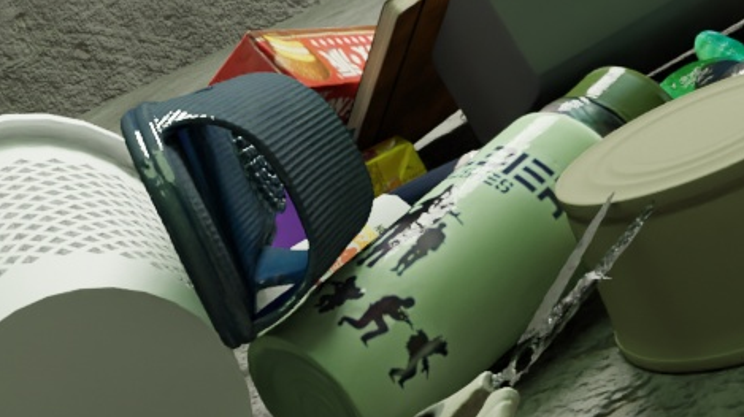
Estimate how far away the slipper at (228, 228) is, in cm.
63.4
